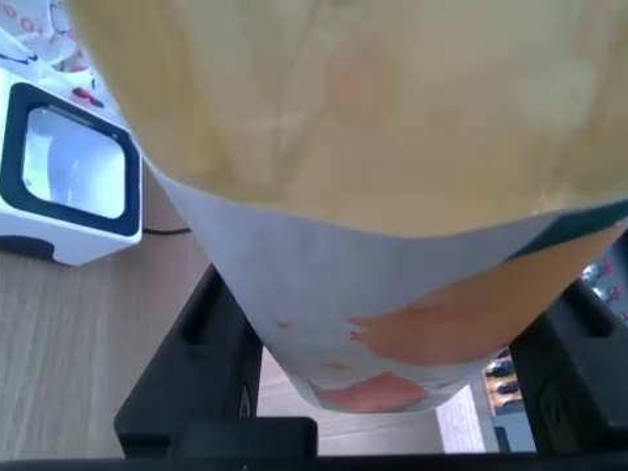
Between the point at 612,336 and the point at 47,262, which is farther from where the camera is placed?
the point at 47,262

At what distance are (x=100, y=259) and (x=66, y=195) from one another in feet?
0.314

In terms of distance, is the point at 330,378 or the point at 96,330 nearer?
the point at 330,378

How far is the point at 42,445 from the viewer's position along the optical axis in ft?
0.919

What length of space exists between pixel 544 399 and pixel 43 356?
1.037 feet

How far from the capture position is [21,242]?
0.275 metres

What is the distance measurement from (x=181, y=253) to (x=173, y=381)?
0.398 m

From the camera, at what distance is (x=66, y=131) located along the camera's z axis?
0.939ft

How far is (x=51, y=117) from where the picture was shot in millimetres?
280

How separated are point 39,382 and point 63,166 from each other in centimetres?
14.3

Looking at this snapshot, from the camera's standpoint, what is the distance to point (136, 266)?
39.2 centimetres

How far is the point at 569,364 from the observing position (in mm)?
75

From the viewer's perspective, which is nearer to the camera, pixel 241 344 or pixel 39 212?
pixel 241 344

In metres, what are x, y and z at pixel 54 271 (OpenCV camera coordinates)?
(-0.187, 0.026, 0.316)

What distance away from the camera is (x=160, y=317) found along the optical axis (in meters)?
0.406

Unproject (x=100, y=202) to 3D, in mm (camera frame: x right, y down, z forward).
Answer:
(-144, -22, 293)

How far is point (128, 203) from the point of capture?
12.30 inches
